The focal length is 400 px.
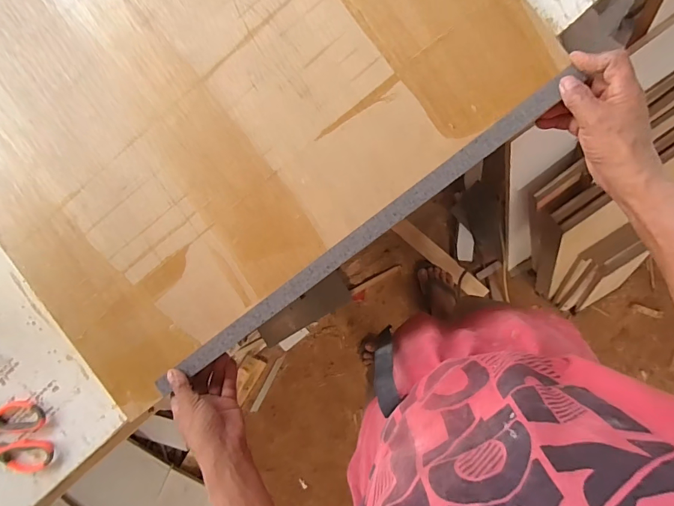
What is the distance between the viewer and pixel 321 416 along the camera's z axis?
4.318 ft

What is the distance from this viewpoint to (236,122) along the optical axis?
1.504 feet

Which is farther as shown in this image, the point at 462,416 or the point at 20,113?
the point at 20,113

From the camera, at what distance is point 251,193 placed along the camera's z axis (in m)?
0.46

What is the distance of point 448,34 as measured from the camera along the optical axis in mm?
418

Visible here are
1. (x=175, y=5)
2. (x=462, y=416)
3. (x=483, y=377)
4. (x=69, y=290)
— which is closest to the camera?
(x=462, y=416)

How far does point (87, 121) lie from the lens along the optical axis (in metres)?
0.48

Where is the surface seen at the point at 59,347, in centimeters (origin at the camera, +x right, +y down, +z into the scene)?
(-36.5, 12.5, 52.3)

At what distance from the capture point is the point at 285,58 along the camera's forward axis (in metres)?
0.44

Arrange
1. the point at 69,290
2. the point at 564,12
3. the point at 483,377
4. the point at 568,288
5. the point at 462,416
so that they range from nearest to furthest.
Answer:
the point at 462,416
the point at 483,377
the point at 564,12
the point at 69,290
the point at 568,288

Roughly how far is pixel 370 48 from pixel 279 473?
131.3 centimetres

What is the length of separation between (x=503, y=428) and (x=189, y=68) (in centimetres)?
47.5

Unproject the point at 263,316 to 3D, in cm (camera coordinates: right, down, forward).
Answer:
(-8.7, 7.5, 46.8)

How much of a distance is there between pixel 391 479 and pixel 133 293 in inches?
14.61

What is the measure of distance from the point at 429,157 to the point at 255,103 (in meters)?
0.21

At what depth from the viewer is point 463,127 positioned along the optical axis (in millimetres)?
420

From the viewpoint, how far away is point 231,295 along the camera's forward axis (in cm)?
47.5

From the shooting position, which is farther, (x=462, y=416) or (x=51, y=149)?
(x=51, y=149)

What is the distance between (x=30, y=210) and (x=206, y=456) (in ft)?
1.21

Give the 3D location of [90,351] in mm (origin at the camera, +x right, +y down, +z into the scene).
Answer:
(-316, 127, 509)

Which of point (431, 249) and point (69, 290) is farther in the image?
point (431, 249)

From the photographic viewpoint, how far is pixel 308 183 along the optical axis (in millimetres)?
451

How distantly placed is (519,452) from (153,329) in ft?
1.39
